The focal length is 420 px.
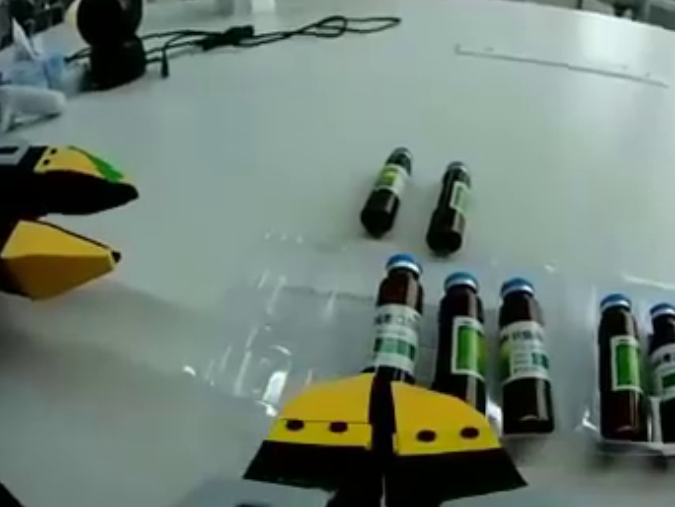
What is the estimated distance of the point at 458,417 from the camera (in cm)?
8.9

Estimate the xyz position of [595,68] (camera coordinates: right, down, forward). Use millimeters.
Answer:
(334, -233, 427)

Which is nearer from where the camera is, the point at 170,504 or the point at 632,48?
the point at 170,504

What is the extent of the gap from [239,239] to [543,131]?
25.0cm

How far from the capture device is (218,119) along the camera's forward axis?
35.0 centimetres

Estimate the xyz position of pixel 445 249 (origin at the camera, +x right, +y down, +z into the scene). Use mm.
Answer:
(54, -1, 205)

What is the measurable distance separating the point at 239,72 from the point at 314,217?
308 mm

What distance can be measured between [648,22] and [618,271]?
1.687 m

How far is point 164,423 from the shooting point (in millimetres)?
145

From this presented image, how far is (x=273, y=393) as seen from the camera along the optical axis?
0.511 feet

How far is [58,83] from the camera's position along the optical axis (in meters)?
0.444

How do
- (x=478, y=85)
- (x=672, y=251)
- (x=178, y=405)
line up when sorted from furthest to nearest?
(x=478, y=85) → (x=672, y=251) → (x=178, y=405)

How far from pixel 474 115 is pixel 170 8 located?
1069 millimetres

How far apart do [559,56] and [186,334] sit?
556mm

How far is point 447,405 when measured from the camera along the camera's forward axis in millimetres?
93

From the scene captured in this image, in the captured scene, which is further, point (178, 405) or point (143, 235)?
point (143, 235)

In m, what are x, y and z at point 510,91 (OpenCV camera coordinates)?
(0.171, -0.158, 0.366)

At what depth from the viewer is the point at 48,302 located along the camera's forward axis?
0.631 feet

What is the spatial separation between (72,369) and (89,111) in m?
0.361

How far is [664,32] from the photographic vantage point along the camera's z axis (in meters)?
0.680

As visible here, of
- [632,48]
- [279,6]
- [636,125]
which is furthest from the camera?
[279,6]

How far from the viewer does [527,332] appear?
0.466 feet

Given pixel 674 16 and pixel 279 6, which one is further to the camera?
pixel 674 16
